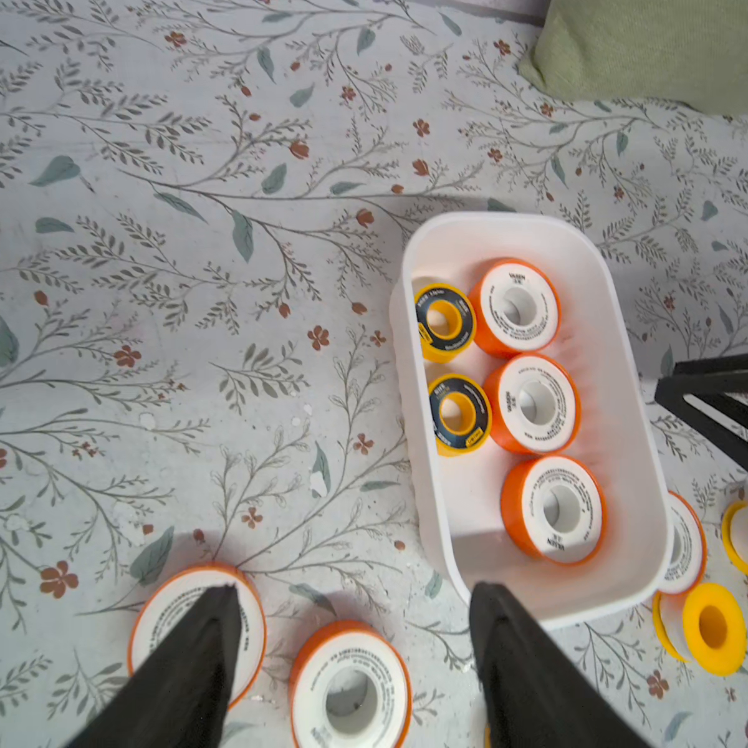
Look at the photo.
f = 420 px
Question: If the jaws kept going straight ahead, would they pass within 4 centimeters of the black-faced yellow roll at (442, 305)? Return a boolean.
Answer: False

Question: If I want the jaws centered on the floral cloth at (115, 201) vertically in the wrist view, how far up or down do I go? A rough figure will do. Tell me briefly.
Answer: Approximately 6 centimeters up.

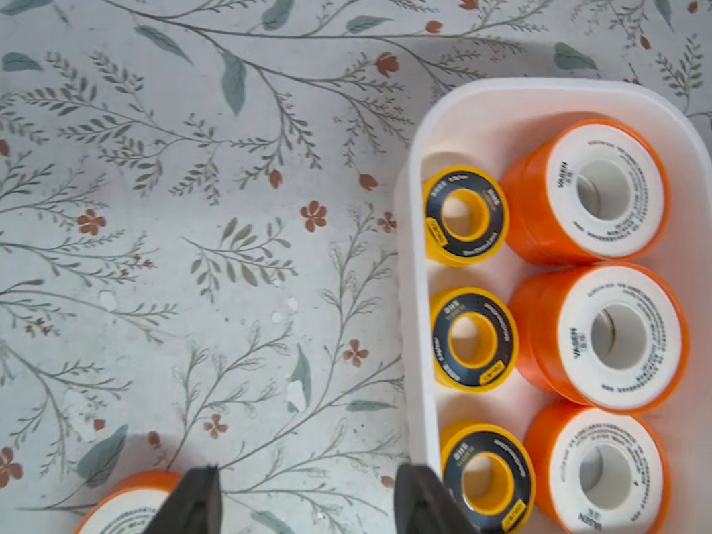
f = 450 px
Question: If I want the jaws centered on the orange-rimmed spool at (120, 517) vertically in the wrist view, how far up or down do I go? A rough figure will do. Tell me briefly.
Answer: Approximately 12 centimeters down.

